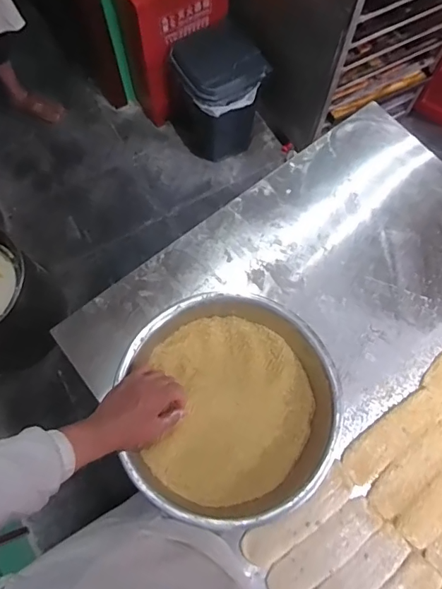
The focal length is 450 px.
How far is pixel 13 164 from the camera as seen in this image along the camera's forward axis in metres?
1.908

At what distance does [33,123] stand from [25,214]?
413mm

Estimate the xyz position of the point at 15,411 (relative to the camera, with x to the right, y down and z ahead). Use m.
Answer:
(-0.715, 0.406, 1.562)

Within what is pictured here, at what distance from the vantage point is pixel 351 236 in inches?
33.60

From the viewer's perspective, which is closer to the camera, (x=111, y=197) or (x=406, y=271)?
(x=406, y=271)

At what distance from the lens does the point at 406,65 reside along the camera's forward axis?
155.6 centimetres

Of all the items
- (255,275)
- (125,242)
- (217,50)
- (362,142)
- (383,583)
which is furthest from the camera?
(125,242)

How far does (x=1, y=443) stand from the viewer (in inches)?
19.99

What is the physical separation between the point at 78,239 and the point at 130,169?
0.377m

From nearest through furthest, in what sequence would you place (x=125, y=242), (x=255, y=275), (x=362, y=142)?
(x=255, y=275)
(x=362, y=142)
(x=125, y=242)

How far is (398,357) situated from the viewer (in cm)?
78.6

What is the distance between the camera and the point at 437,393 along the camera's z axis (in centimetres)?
75.9

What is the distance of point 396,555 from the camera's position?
26.70 inches

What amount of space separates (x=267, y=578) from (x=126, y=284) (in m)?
0.522

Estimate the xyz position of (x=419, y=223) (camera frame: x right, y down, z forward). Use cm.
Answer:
(38.5, -13.8, 87.1)

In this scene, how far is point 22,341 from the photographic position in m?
1.571

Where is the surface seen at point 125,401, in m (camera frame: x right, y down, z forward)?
(-0.129, 0.144, 0.607)

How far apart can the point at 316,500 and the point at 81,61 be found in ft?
6.223

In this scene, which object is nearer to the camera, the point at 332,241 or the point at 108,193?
the point at 332,241

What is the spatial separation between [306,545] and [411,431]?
0.813 ft

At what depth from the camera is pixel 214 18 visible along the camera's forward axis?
1.596 meters

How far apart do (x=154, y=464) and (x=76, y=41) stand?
175.4 centimetres

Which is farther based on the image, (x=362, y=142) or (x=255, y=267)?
(x=362, y=142)
